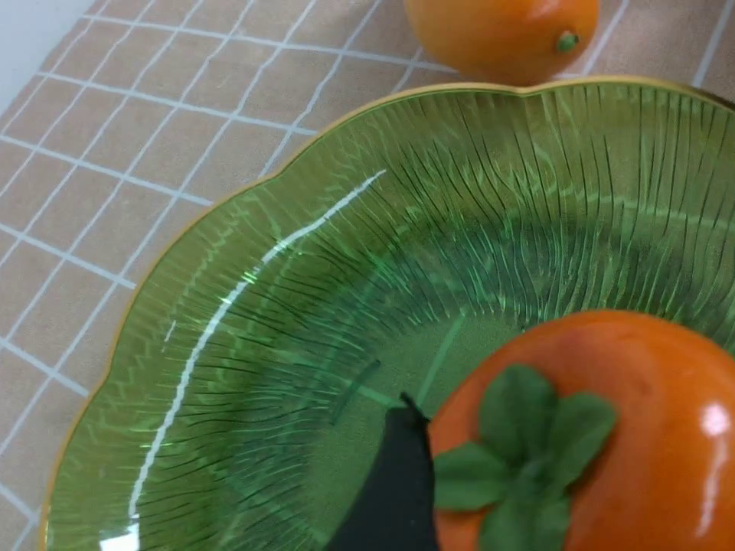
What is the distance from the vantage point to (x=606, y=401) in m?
0.122

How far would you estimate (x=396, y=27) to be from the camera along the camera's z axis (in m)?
0.359

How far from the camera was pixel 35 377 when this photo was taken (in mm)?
314

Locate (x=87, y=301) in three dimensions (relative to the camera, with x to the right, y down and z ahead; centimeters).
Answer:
(-13.3, 1.3, 32.9)

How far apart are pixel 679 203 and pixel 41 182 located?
33.6cm

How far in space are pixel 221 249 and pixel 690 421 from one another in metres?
0.182

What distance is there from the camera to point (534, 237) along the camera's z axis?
233 millimetres

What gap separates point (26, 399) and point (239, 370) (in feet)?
0.392

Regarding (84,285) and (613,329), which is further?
(84,285)

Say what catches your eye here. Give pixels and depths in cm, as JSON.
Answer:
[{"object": "persimmon", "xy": [629, 428], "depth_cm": 11.8}]

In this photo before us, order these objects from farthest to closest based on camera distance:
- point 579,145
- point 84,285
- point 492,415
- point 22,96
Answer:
point 22,96 → point 84,285 → point 579,145 → point 492,415

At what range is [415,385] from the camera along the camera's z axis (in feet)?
0.763

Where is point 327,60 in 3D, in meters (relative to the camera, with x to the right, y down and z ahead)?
(-0.021, -0.114, 0.369)

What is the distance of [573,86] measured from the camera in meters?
0.206

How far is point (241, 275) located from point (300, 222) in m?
0.030

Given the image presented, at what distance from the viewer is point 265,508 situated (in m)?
0.229

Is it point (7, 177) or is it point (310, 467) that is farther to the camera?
point (7, 177)

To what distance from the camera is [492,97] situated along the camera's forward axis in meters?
0.221
